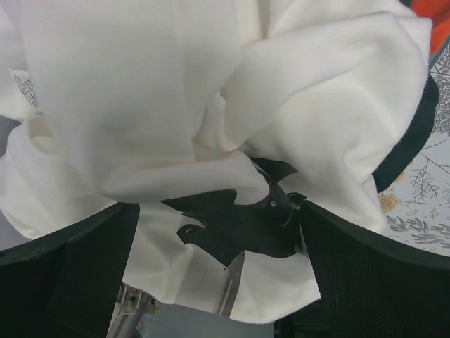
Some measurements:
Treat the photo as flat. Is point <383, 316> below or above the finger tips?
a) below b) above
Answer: a
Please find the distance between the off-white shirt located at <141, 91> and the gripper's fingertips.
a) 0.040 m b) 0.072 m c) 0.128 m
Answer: b
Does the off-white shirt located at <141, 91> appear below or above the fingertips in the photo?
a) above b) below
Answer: a
